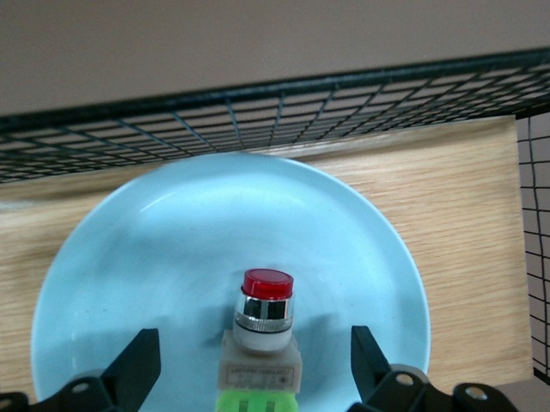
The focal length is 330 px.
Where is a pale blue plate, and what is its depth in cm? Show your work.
Position in the image: (155, 257)
Opposite edges: (44, 282), (421, 282)
Apparent span = 421 - 44 = 377 px
Real span ≈ 17.9 cm
Distance from the camera = focal length × real span / apparent span = 330 × 17.9 / 377 = 15.7 cm
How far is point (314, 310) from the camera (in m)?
0.17
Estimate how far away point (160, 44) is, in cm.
31.1
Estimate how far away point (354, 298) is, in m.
0.17
